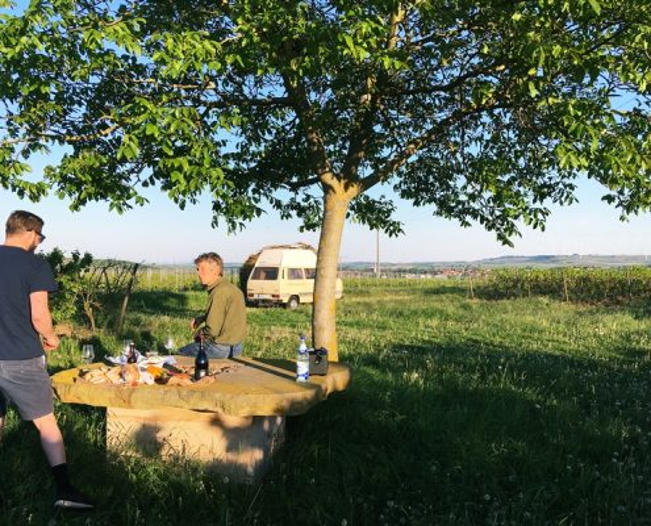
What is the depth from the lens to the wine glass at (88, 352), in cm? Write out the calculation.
Edge pixels: (88, 343), (88, 363)
Physical size across the line of sight ≈ 19.3 cm
Size in the image = 363 - 343 = 20 px
Focal length ≈ 600 px
Distance = focal length · physical size / size in the image = 600 · 19.3 / 20 = 579.0 cm
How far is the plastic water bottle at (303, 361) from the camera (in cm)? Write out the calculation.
Edge pixels: (302, 334), (302, 382)
Physical size across the line of sight ≈ 40.2 cm
Size in the image = 382 - 334 = 48 px
Distance = focal length · physical size / size in the image = 600 · 40.2 / 48 = 502.5 cm
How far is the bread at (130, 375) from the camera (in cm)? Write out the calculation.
Edge pixels: (130, 363), (130, 385)
Physical size across the line of sight ≈ 17.5 cm
Size in the image = 385 - 363 = 22 px
Distance = focal length · physical size / size in the image = 600 · 17.5 / 22 = 477.3 cm
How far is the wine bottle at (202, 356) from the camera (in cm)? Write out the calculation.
Edge pixels: (202, 337), (199, 380)
Physical size across the line of sight ≈ 36.0 cm
Size in the image = √((202 - 199)² + (380 - 337)²) = 43 px
Distance = focal length · physical size / size in the image = 600 · 36.0 / 43 = 502.3 cm
